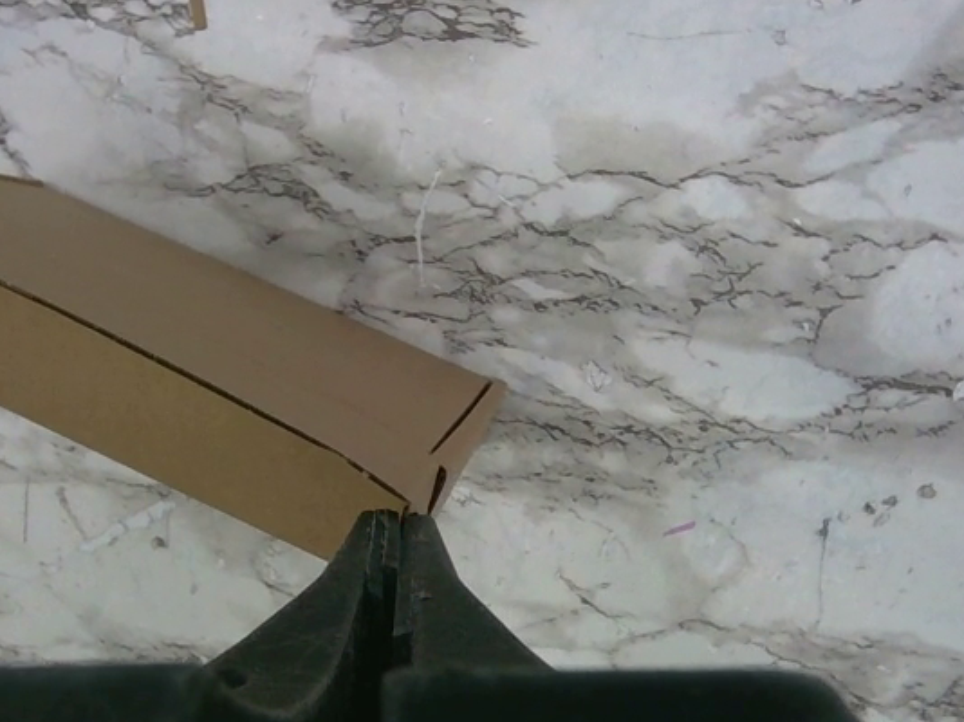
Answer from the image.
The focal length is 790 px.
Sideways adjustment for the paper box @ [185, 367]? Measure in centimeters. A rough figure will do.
For the paper box @ [185, 367]: 5 cm left.
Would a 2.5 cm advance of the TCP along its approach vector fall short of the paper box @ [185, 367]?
Yes
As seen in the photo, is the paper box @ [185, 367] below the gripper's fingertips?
No.
